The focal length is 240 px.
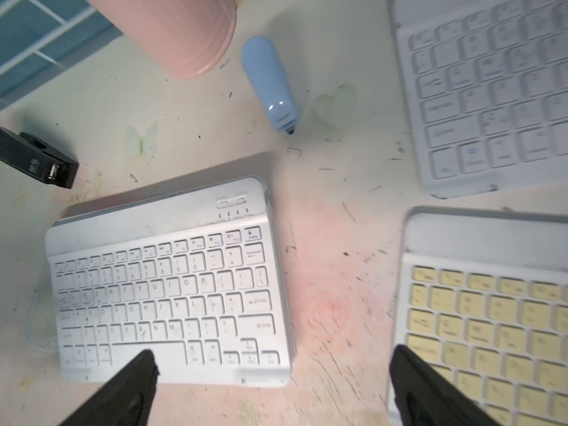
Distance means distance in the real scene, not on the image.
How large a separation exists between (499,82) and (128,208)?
304 mm

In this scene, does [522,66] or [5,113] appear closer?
[522,66]

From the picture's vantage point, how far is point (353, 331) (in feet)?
0.626

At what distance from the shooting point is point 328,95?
0.666 feet

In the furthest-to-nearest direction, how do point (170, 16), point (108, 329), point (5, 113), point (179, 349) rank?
point (5, 113) > point (108, 329) > point (179, 349) > point (170, 16)

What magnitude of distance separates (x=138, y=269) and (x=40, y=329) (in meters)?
0.201

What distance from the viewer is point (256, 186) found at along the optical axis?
189mm

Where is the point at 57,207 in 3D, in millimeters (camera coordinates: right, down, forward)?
(-276, -6, 272)

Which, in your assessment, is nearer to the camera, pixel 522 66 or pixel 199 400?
pixel 522 66

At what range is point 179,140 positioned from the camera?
23.5 centimetres

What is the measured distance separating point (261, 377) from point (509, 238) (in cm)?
19.7

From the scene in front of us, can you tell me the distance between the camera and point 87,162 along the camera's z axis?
0.863 feet

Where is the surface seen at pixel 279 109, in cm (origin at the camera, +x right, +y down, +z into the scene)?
(-0.4, -7.2, 18.2)

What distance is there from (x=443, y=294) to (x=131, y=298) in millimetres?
258

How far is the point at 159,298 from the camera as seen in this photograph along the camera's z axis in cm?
20.7

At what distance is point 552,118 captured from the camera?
0.547 feet

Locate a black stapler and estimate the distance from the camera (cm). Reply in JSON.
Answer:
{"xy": [30, 156], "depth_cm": 23.8}

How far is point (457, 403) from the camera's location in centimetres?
6.7
